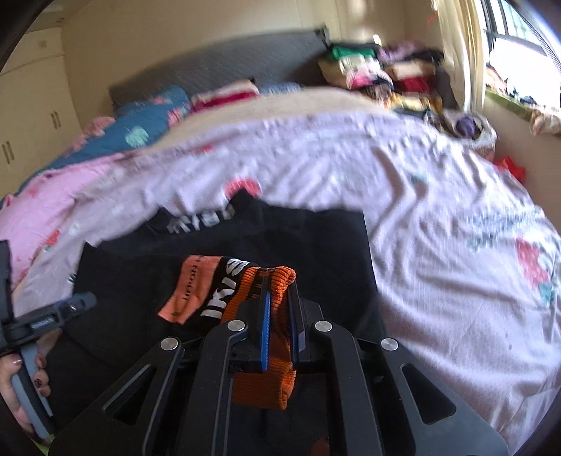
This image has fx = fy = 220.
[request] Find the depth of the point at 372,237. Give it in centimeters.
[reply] approximately 21.6 centimeters
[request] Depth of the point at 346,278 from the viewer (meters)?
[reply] approximately 0.166 meters
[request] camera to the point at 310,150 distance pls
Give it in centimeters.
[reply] approximately 40.7 centimeters
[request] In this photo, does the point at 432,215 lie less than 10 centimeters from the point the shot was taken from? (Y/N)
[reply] N
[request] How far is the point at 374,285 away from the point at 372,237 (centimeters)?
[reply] approximately 7.4 centimeters
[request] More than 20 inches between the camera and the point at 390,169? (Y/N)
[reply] N
